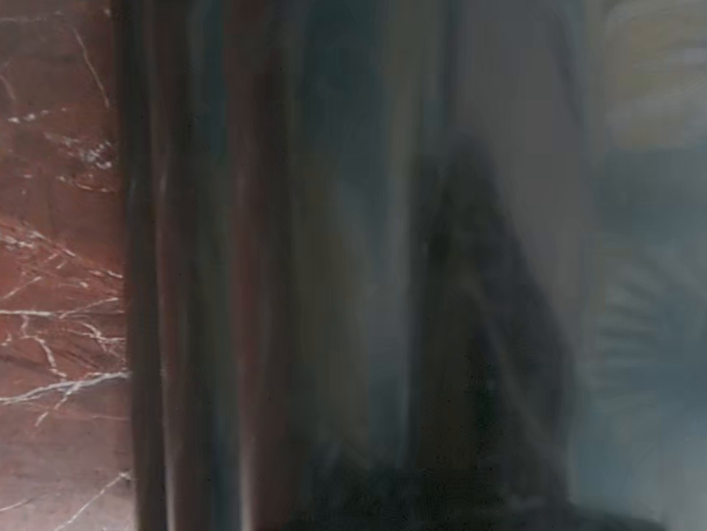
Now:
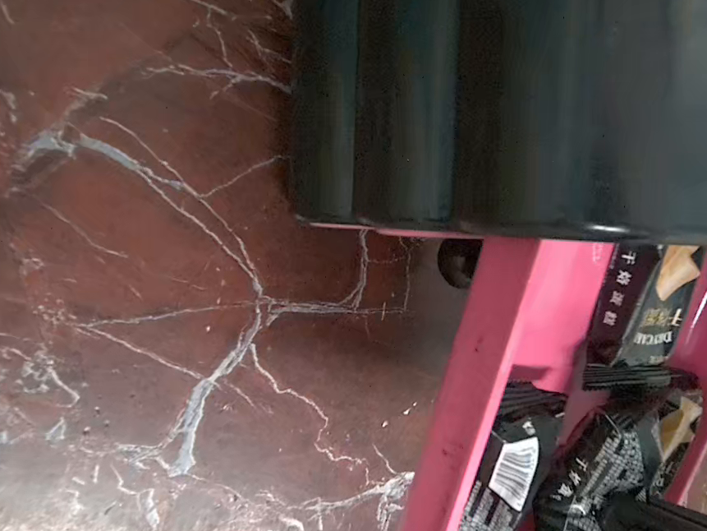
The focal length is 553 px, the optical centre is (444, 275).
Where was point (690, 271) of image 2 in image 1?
out of view
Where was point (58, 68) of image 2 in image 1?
out of view
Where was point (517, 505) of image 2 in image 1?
out of view
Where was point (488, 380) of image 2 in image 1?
out of view
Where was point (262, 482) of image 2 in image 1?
out of view
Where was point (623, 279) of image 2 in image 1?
out of view
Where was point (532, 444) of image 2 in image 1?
out of view
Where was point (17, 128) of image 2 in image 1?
out of view
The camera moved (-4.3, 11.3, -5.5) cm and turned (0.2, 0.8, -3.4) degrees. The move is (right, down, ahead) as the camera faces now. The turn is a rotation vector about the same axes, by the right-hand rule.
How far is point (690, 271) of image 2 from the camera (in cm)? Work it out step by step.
Same point in image 1: out of view, so can't triangulate
Depth by eye ≈ 22.8 cm
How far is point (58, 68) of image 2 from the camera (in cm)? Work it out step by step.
Same point in image 1: out of view, so can't triangulate
Depth by eye ≈ 20.9 cm
